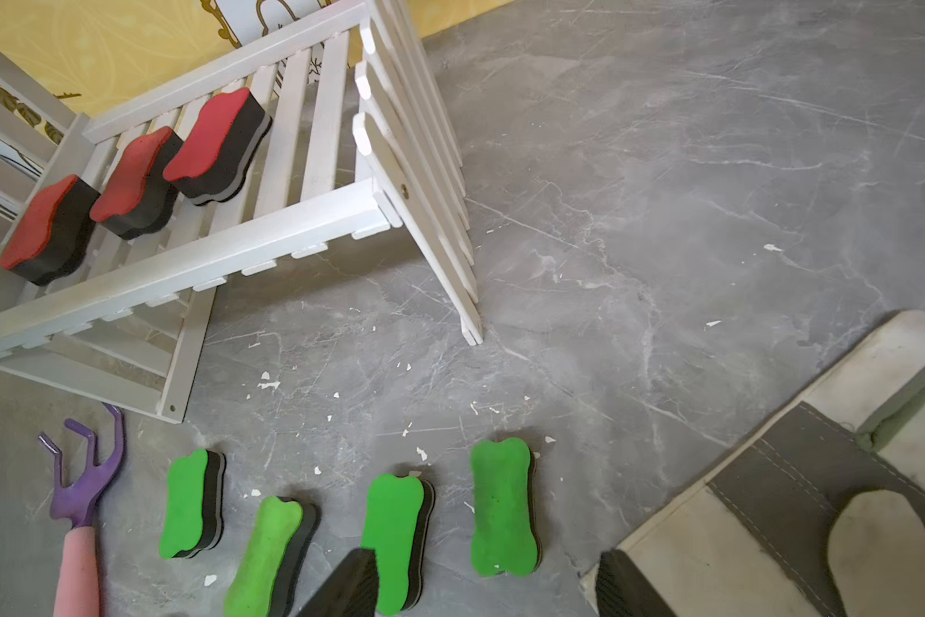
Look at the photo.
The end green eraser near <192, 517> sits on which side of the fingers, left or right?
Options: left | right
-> left
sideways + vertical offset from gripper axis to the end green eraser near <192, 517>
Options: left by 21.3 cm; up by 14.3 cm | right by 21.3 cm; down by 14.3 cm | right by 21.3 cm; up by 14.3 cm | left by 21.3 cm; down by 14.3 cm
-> left by 21.3 cm; down by 14.3 cm
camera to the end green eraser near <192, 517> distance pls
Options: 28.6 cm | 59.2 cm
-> 28.6 cm
